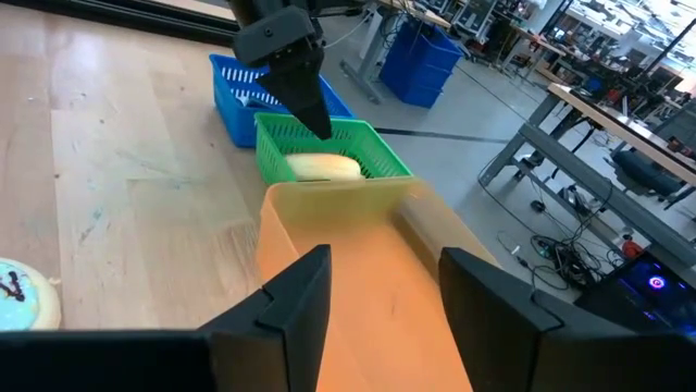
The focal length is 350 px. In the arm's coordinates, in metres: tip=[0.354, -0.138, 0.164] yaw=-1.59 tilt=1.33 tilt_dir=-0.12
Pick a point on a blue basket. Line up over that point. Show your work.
Blue basket: pixel (231, 92)
Spot straight below the gripper: below the picture
Error right in the picture ≈ -0.111 m
Error up in the picture ≈ 0.286 m
Picture right, in the arm's axes = (cos(yaw), sin(yaw)) = (cos(-1.59), sin(-1.59)) = (-0.019, -1.000)
Picture up, in the arm's axes = (-sin(yaw), cos(yaw)) = (1.000, -0.019)
Move = error right × picture right + error up × picture up = -0.111 × (-0.019, -1.000) + 0.286 × (1.000, -0.019) = (0.288, 0.106) m
Target = tip + move = (0.354, -0.138) + (0.288, 0.106) = (0.642, -0.032) m
Length of the move = √(0.288² + 0.106²) = 0.307 m
Already lined up (within 0.02 m)? 0.307 ≥ 0.02, so no
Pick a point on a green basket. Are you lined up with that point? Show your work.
Green basket: pixel (284, 136)
Spot straight below the gripper: below the picture
Error right in the picture ≈ -0.043 m
Error up in the picture ≈ 0.276 m
Picture right, in the arm's axes = (cos(yaw), sin(yaw)) = (cos(-1.59), sin(-1.59)) = (-0.019, -1.000)
Picture up, in the arm's axes = (-sin(yaw), cos(yaw)) = (1.000, -0.019)
Move = error right × picture right + error up × picture up = -0.043 × (-0.019, -1.000) + 0.276 × (1.000, -0.019) = (0.277, 0.038) m
Target = tip + move = (0.354, -0.138) + (0.277, 0.038) = (0.631, -0.100) m
Length of the move = √(0.277² + 0.038²) = 0.280 m
Lined up (within 0.02 m)? 0.280 ≥ 0.02, so no
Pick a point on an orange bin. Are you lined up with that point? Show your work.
Orange bin: pixel (383, 219)
Spot straight below the gripper: below the picture
Error right in the picture ≈ 0.085 m
Error up in the picture ≈ 0.224 m
Picture right, in the arm's axes = (cos(yaw), sin(yaw)) = (cos(-1.59), sin(-1.59)) = (-0.019, -1.000)
Picture up, in the arm's axes = (-sin(yaw), cos(yaw)) = (1.000, -0.019)
Move = error right × picture right + error up × picture up = 0.085 × (-0.019, -1.000) + 0.224 × (1.000, -0.019) = (0.222, -0.089) m
Target = tip + move = (0.354, -0.138) + (0.222, -0.089) = (0.576, -0.227) m
Length of the move = √(0.222² + (-0.089)²) = 0.239 m
Lined up (within 0.02 m)? 0.239 ≥ 0.02, so no
